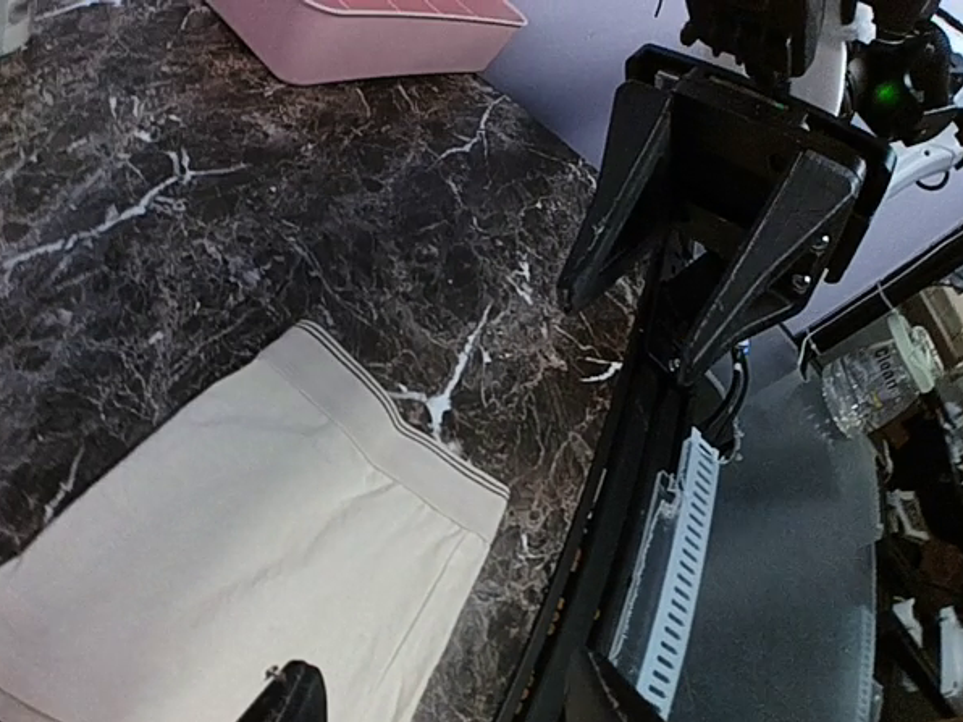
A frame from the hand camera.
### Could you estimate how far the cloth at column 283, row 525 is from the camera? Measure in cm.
Looking through the camera, the cloth at column 283, row 525 is about 24.6 cm away.

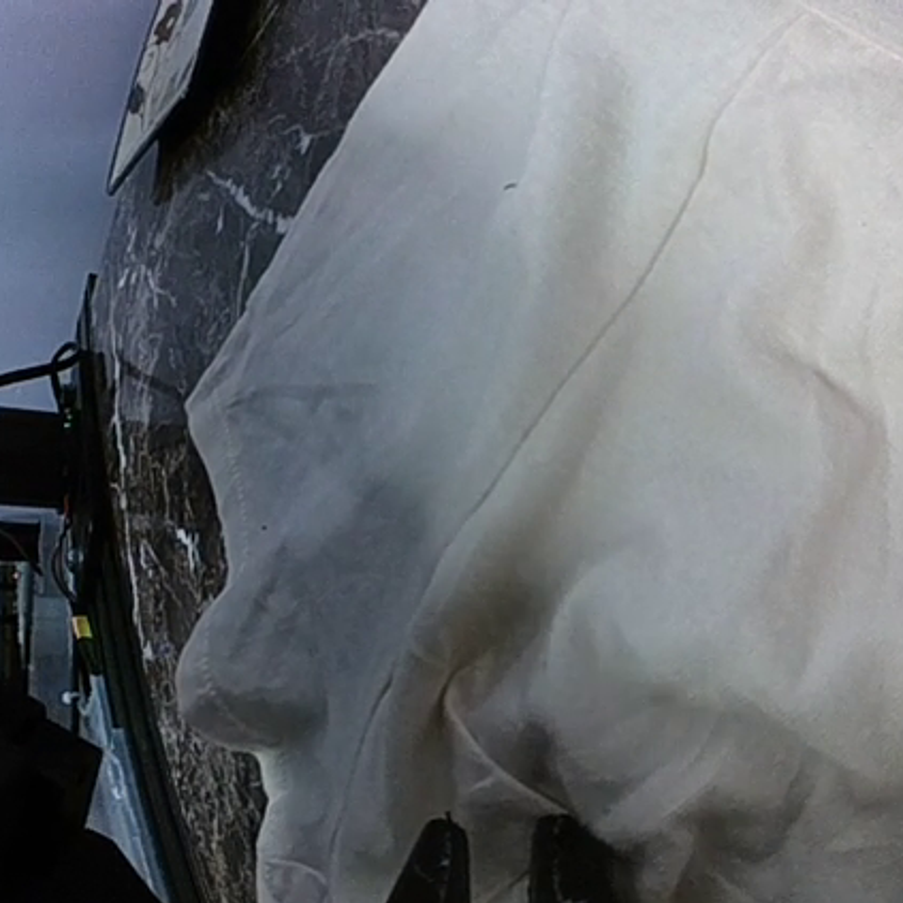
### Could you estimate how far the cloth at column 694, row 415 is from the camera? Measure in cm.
Looking through the camera, the cloth is about 8.3 cm away.

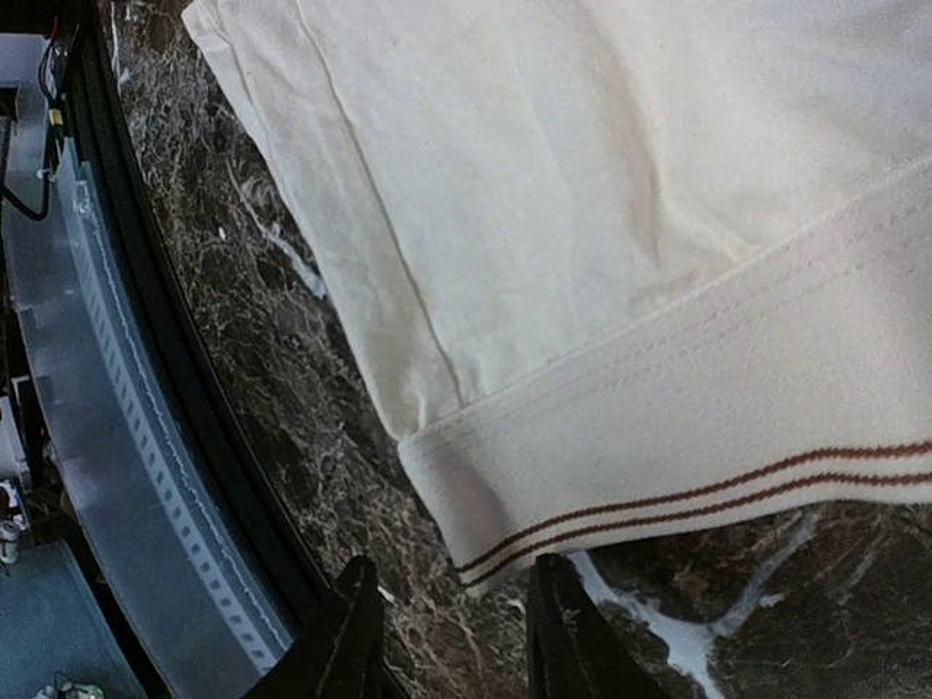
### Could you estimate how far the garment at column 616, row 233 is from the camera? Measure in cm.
Looking through the camera, the garment is about 7.7 cm away.

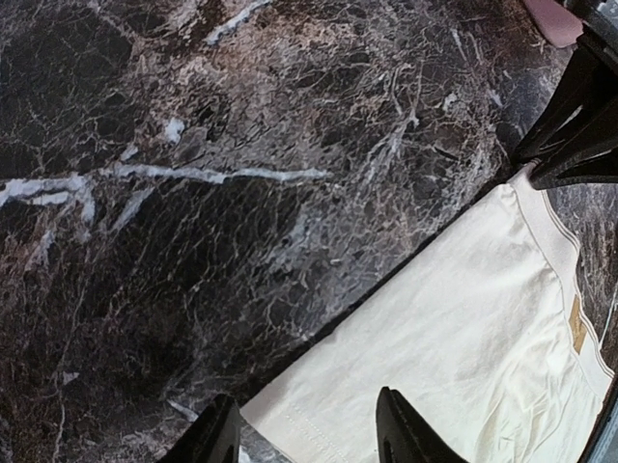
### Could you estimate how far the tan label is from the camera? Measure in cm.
Looking through the camera, the tan label is about 19.4 cm away.

